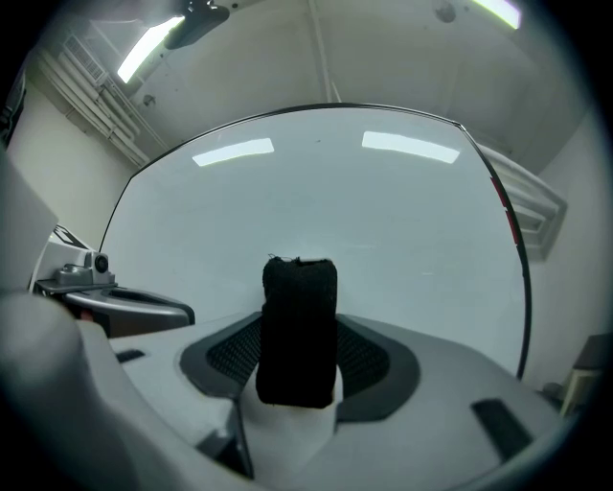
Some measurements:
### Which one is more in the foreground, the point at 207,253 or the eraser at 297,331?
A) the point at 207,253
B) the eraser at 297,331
B

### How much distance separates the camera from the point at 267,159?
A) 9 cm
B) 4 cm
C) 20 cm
C

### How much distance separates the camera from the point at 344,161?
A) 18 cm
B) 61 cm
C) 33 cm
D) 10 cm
A

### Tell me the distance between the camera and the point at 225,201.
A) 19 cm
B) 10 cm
A

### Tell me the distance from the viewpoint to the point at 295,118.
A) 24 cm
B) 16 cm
A

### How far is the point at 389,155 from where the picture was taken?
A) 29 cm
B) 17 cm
B

